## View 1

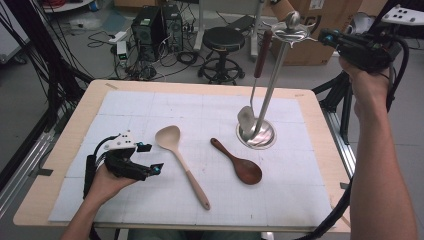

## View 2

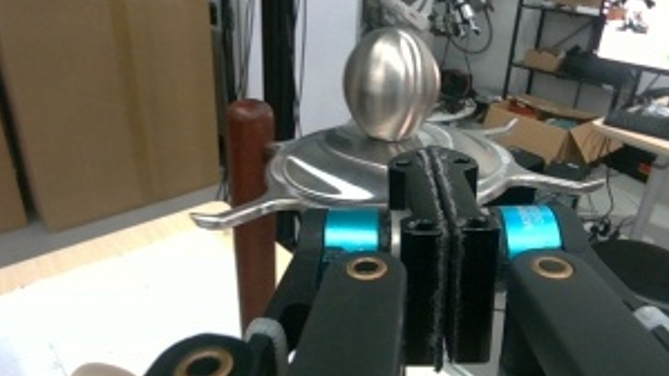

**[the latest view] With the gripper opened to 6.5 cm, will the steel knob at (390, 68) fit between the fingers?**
Yes.

